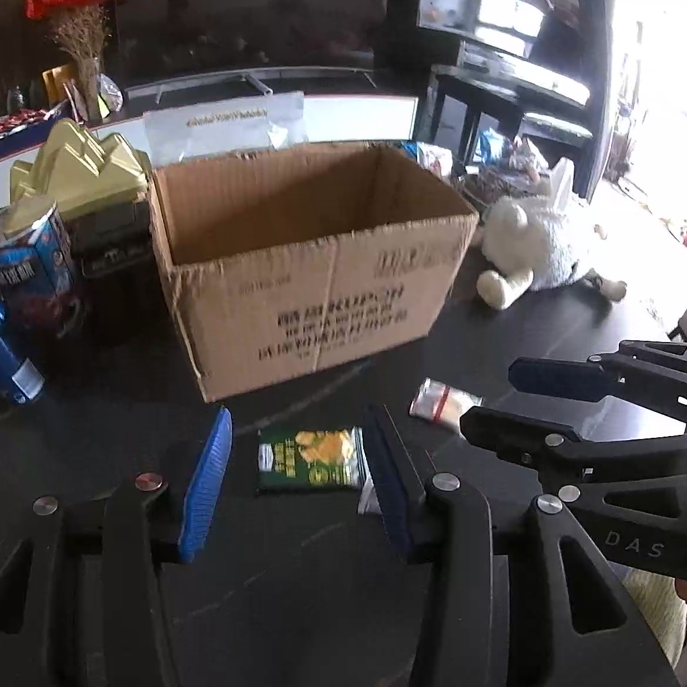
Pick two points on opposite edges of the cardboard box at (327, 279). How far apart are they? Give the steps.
Physical size ≈ 20.4 cm
Edge pixels: (291, 148), (350, 360)
Apparent size = √((350 - 291)² + (360 - 148)²) = 220 px
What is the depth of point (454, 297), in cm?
40.3
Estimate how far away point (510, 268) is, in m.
0.411
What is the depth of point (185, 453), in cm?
8.8
